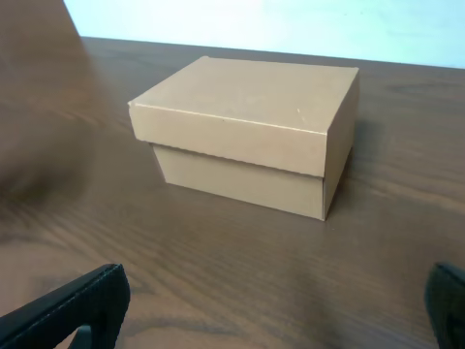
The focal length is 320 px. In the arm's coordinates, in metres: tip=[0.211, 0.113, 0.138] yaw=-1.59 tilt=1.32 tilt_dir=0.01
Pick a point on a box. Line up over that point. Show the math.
Box: at (243, 141)
Spot straight below the gripper: below the picture
Gap right in the picture: about -0.033 m
Gap up in the picture: about 0.174 m
Picture right, in the arm's axes = (cos(yaw), sin(yaw)) = (cos(-1.59), sin(-1.59)) = (-0.019, -1.000)
Picture up, in the arm's axes = (-sin(yaw), cos(yaw)) = (1.000, -0.019)
Move = gap right * picture right + gap up * picture up = -0.033 * (-0.019, -1.000) + 0.174 * (1.000, -0.019) = (0.175, 0.030) m
Target = tip + move = (0.211, 0.113) + (0.175, 0.030) = (0.386, 0.143) m
Length of the move = sqrt(0.175^2 + 0.030^2) = 0.178 m
Lined up to begin with (within 0.02 m)? 0.178 >= 0.02, so no
